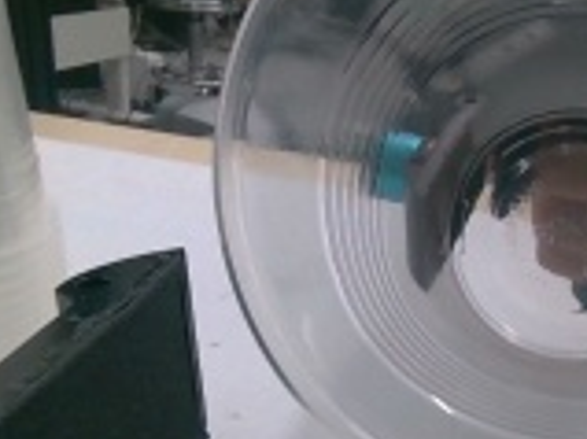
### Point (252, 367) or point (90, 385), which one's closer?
point (90, 385)

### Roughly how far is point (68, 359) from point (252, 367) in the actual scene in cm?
28.7

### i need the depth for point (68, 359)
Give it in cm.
7.8

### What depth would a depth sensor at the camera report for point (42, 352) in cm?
8.1

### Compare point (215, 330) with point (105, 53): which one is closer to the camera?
point (215, 330)

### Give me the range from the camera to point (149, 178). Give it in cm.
59.1

